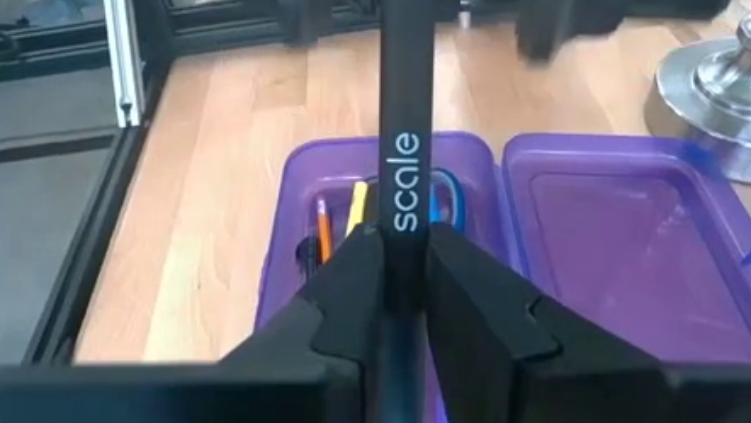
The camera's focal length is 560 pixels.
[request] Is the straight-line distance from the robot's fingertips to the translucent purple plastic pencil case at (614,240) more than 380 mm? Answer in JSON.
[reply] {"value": false}
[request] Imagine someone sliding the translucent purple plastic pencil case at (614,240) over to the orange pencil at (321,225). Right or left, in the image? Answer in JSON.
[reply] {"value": "left"}
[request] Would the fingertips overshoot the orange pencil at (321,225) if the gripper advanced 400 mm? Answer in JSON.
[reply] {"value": true}
